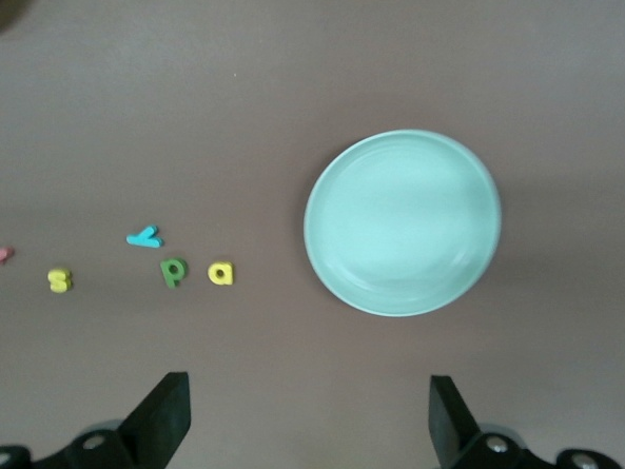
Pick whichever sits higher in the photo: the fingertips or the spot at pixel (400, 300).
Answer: the spot at pixel (400, 300)
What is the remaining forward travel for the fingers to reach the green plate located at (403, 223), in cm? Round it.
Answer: 28
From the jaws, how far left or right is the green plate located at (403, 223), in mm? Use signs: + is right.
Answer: 81
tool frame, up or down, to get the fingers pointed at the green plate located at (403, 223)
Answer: up
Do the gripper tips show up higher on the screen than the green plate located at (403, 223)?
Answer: no
